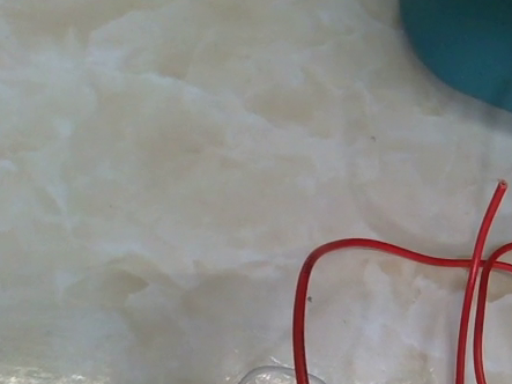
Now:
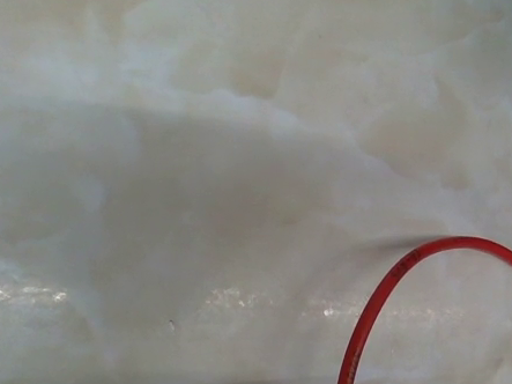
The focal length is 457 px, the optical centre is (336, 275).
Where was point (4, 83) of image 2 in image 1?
[17, 66]
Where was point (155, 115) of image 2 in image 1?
[107, 86]
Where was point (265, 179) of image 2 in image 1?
[178, 125]
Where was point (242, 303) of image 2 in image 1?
[160, 199]
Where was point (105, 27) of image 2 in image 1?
[79, 38]
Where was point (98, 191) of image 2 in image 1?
[69, 126]
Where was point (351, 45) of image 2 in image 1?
[239, 49]
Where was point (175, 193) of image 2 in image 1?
[117, 130]
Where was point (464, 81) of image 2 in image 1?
[324, 71]
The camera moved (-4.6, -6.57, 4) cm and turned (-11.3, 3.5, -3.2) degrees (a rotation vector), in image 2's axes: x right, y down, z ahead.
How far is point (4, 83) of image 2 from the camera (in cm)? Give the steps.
Same point in image 1: (17, 66)
Lens distortion: too large to triangulate
Depth by eye ≈ 8.5 cm
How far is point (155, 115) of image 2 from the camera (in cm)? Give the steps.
Same point in image 1: (107, 86)
Lens distortion: small
With the camera's turn undone = (107, 86) rotated by (11.3, -3.5, 3.2) degrees = (57, -56)
Shift in y = -56 - 115 = -171 px
Pixels from centre = -56 - 275 = -331 px
Depth = (focal length * move down - pixels from centre * move ahead) / shift = (457 * (-6.57) - (-331) * 4) / (-171) = (-3002.49 - (-1324)) / (-171) = -1678.49 / (-171) = 9.8 cm
